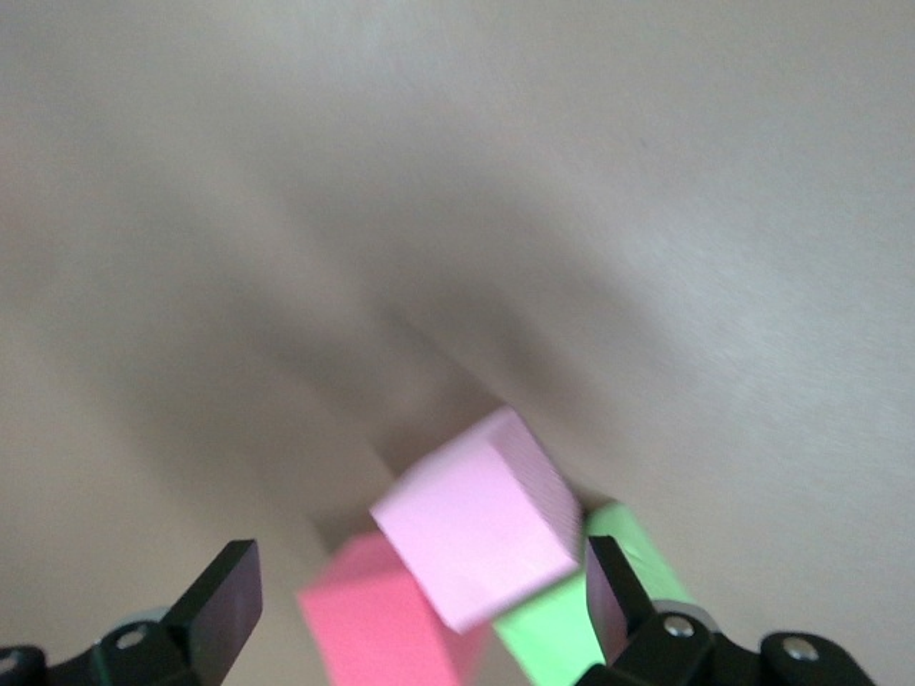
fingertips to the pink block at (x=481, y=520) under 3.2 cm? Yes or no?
No
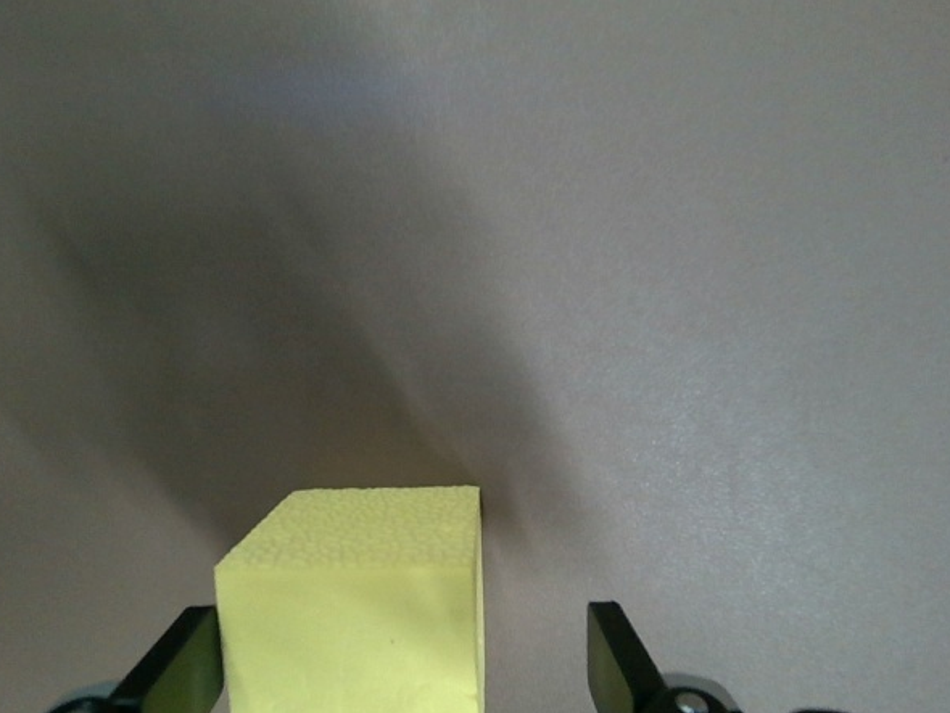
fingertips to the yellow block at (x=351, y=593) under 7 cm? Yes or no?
Yes
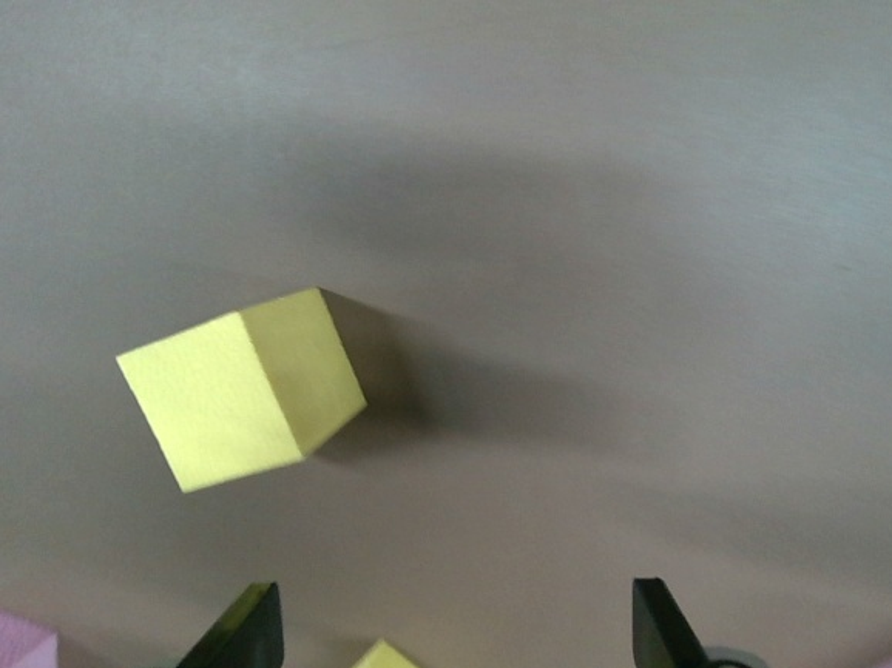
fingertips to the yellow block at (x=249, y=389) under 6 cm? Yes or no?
No
